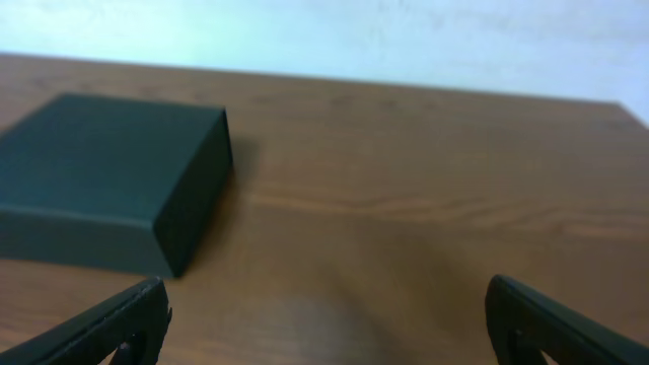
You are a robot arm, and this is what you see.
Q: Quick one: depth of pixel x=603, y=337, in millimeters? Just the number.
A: 60
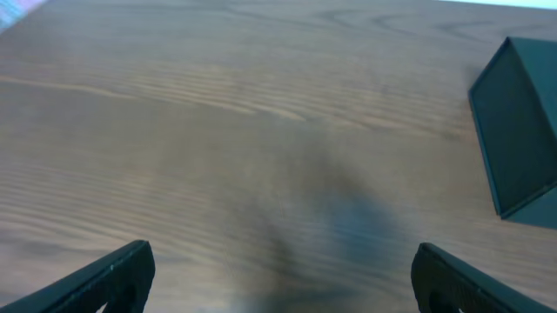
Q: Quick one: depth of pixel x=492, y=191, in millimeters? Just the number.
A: 281
